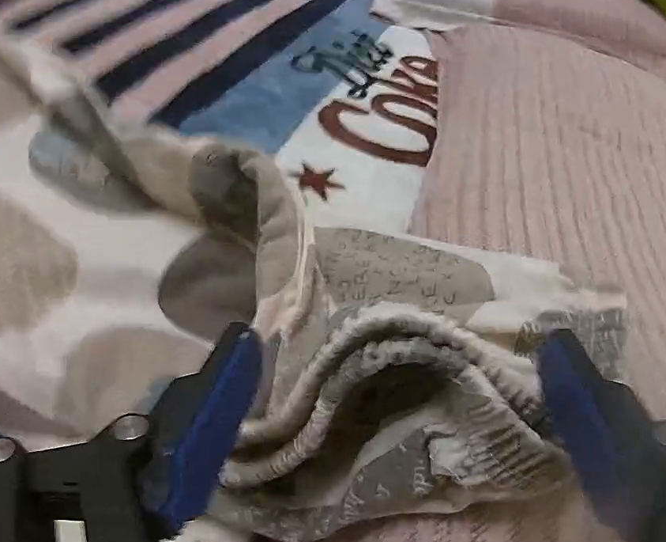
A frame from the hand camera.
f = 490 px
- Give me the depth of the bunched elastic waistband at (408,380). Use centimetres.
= 13.5
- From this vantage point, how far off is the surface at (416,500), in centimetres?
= 13.7
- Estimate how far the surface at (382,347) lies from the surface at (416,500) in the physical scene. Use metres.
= 0.054
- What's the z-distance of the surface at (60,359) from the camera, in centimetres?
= 18.6
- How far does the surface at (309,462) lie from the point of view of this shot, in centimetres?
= 15.2
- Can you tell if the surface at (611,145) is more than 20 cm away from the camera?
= yes
